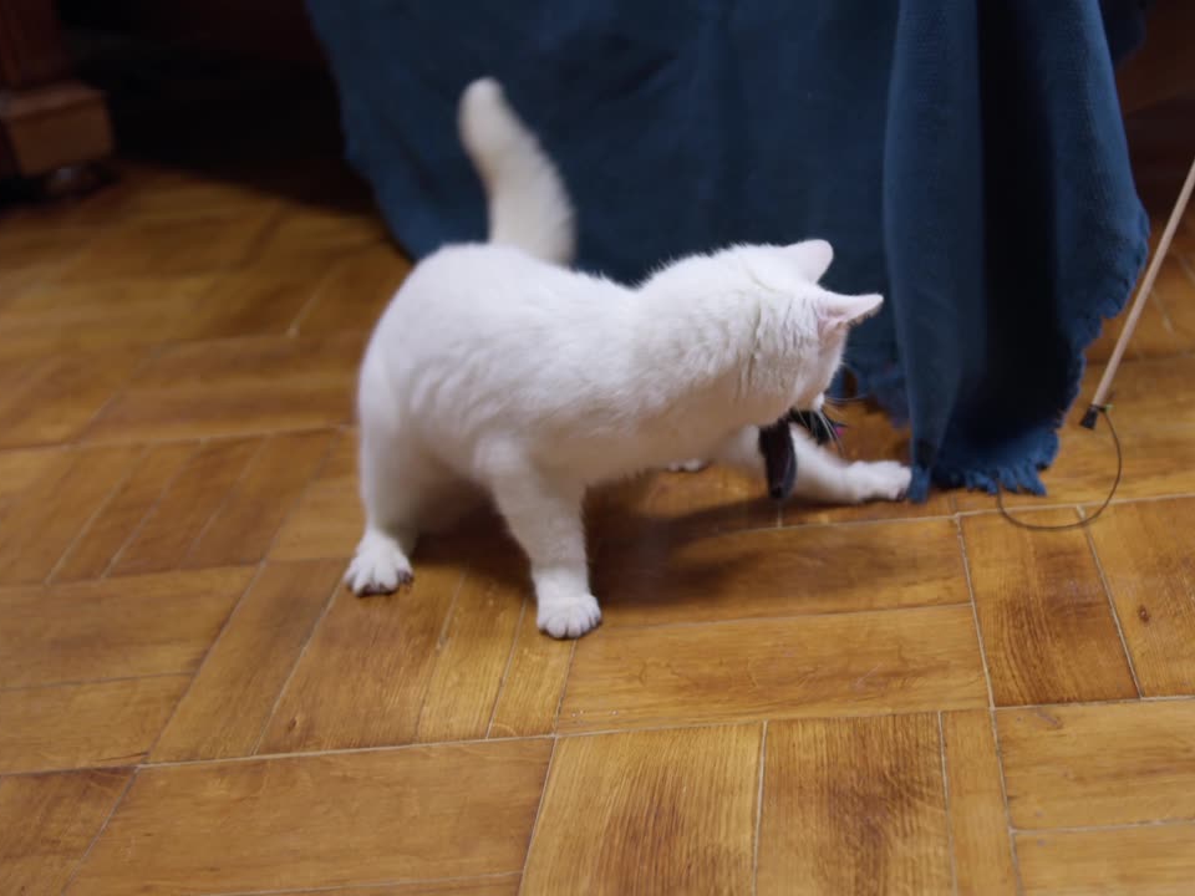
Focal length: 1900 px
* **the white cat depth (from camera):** 1.18 m
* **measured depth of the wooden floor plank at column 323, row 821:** 1.12 m
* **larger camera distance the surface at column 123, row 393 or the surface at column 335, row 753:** the surface at column 123, row 393
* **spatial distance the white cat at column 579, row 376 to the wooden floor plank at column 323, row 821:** 0.31 m
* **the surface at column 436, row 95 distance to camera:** 1.70 m
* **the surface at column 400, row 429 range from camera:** 1.28 m
